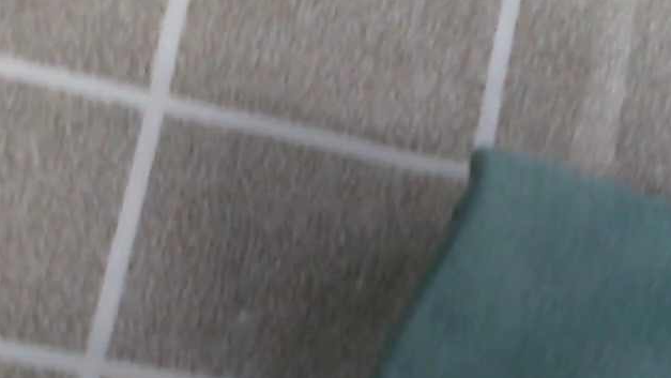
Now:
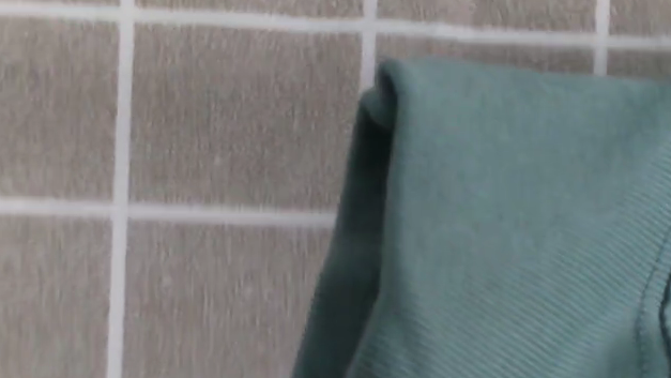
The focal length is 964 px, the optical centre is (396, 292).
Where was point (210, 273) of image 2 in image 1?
out of view
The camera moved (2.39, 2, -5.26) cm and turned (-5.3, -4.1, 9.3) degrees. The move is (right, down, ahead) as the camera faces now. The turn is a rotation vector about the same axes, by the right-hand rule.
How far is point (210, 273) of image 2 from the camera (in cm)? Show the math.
Match in image 1: out of view, so can't triangulate
Depth by eye: about 19.2 cm
